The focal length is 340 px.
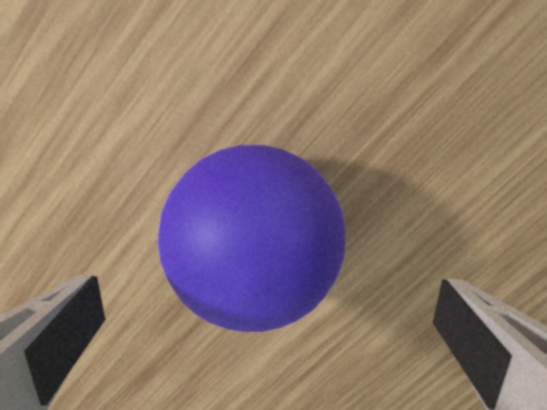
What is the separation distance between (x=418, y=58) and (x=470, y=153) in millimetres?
49

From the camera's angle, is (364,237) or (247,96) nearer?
(247,96)

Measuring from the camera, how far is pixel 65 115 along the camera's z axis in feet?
0.461

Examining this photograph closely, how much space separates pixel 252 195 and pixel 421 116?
94 millimetres

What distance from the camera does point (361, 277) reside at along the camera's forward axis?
17.4 cm

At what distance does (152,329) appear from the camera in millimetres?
178

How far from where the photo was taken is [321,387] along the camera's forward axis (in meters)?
0.197

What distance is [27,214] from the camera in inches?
6.06

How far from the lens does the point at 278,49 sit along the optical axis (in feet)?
0.446

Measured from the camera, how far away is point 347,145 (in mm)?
150

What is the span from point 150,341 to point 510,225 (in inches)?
7.54

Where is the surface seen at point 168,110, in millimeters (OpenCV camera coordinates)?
(-44, -39, 142)

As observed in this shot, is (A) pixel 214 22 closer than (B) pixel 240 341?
Yes

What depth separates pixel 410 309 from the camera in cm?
18.2

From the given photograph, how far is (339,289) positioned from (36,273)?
14.8 cm

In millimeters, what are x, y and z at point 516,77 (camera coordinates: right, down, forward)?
(102, -54, 144)
